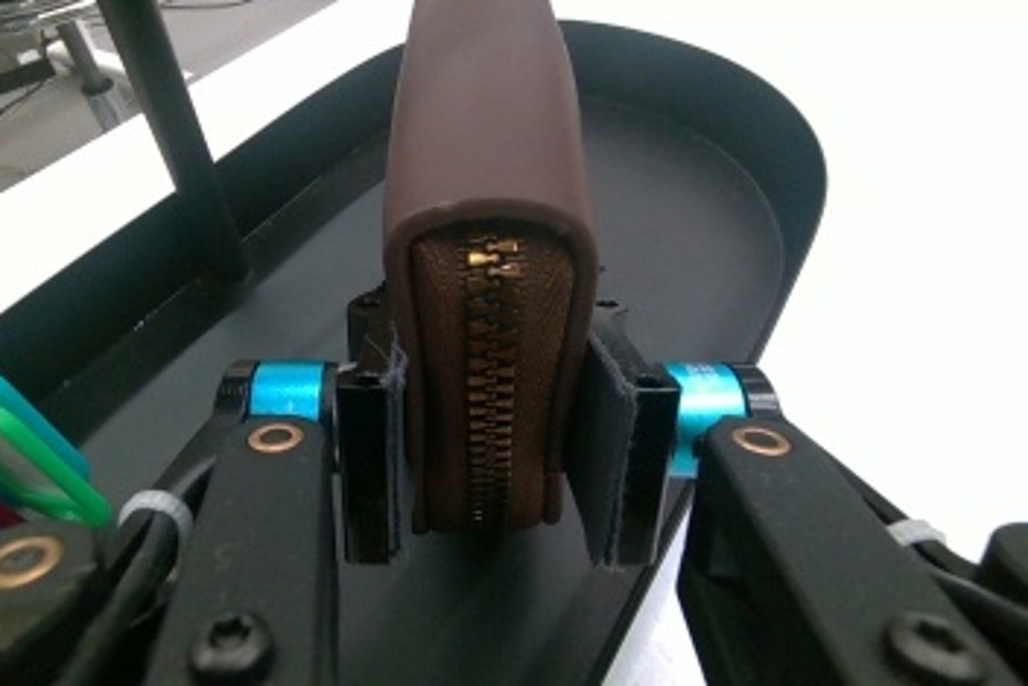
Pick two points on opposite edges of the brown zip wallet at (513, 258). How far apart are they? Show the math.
Real span ≈ 2.4 cm
Edge pixels: (386, 258), (597, 258)
Apparent span = 597 − 386 = 211 px
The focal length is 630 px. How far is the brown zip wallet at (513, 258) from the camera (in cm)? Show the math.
Distance from the camera = focal length × real span ÷ apparent span = 630 × 2.4 ÷ 211 = 7.2 cm
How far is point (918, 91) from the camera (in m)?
0.237
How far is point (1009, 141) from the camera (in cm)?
21.3
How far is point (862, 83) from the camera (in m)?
0.244
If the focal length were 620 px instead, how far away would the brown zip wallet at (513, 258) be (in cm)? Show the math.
Distance from the camera = focal length × real span ÷ apparent span = 620 × 2.4 ÷ 211 = 7.1 cm
